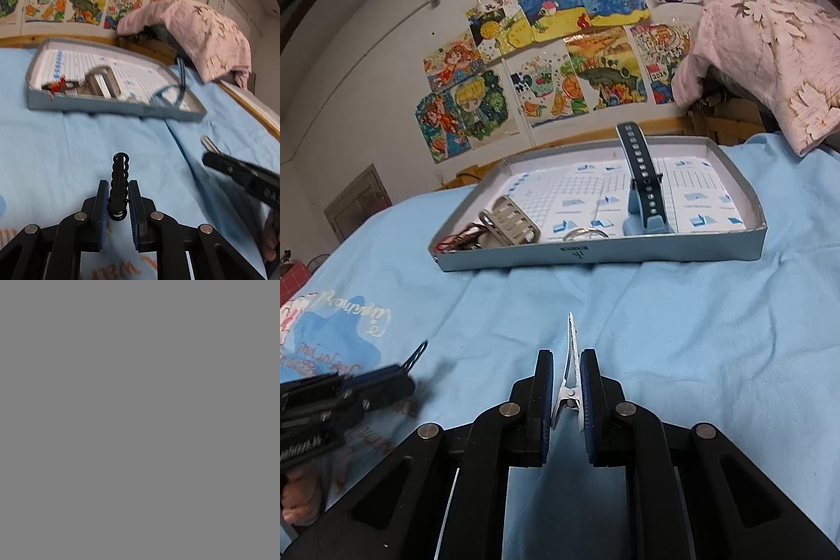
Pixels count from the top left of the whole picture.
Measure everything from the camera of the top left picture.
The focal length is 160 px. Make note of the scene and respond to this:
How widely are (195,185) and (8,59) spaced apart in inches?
15.00

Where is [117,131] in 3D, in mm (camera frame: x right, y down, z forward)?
(-31, -12, 222)

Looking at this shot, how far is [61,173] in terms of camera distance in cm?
14.5

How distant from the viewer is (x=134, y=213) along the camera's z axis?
0.08 meters

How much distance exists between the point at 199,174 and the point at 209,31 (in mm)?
545

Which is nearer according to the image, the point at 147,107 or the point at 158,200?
the point at 158,200

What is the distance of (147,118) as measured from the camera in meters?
0.28

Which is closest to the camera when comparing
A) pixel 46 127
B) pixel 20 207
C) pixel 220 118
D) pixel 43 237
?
pixel 43 237

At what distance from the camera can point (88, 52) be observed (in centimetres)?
36.7

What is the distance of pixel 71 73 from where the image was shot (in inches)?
10.47

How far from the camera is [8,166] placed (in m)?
0.12

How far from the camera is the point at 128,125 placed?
0.24 meters

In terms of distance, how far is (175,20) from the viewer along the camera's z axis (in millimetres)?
531

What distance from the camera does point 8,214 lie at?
93 mm

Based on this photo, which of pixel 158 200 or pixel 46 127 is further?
pixel 46 127

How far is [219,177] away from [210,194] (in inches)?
1.55

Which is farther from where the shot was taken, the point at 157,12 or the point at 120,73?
the point at 157,12

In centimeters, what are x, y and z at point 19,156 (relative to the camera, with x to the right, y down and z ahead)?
(-12.4, 1.7, 13.4)

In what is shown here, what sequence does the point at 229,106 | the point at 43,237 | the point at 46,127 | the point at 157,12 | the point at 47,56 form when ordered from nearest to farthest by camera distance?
the point at 43,237 < the point at 46,127 < the point at 47,56 < the point at 229,106 < the point at 157,12

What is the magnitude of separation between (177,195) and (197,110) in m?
0.26

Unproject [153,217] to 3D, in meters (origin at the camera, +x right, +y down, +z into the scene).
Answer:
(0.008, 0.040, 0.077)

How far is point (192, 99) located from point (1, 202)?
16.35 inches

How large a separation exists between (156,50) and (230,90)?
19.07 inches
